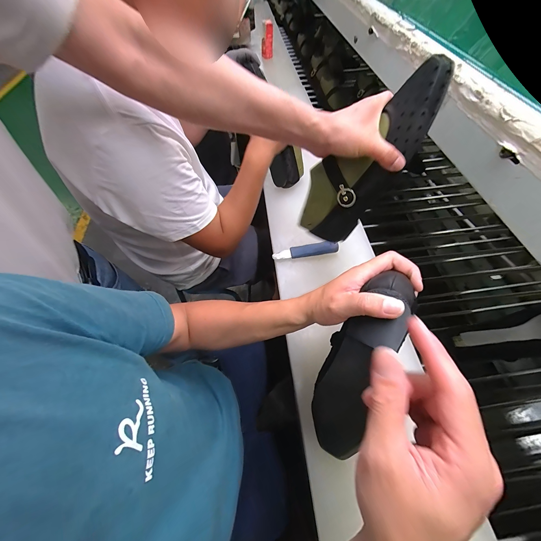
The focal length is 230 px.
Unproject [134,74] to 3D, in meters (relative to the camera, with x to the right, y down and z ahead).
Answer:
(-0.155, -0.224, 0.265)

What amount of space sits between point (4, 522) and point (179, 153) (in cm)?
43.9

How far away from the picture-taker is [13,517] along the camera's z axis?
13.4 cm

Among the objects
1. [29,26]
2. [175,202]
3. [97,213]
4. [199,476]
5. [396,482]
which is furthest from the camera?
[97,213]

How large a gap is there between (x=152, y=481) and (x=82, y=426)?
0.096 meters

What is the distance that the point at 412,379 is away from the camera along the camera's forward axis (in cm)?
18.6

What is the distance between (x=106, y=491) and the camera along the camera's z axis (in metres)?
0.179

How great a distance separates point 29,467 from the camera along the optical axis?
14.8cm

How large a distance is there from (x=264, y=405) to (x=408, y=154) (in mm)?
686

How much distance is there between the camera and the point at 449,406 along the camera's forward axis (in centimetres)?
15.2

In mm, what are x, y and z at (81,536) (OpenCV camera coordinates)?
(-127, 178, 155)

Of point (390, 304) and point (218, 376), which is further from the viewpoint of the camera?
point (218, 376)

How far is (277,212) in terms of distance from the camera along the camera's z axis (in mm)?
647

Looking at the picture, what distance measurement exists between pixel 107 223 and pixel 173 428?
43.9cm

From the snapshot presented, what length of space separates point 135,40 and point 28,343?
32.8cm

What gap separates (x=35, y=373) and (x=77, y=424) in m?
0.050

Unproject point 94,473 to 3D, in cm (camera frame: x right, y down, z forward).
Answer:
(-13.3, 15.4, 17.6)

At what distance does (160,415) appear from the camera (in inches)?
10.10

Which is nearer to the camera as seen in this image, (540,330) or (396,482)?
(396,482)

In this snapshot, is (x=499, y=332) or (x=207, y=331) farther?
(x=499, y=332)

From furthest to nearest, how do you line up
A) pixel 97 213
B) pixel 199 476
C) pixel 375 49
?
pixel 375 49, pixel 97 213, pixel 199 476

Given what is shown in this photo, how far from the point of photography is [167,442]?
0.832 ft

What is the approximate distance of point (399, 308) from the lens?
0.770 feet
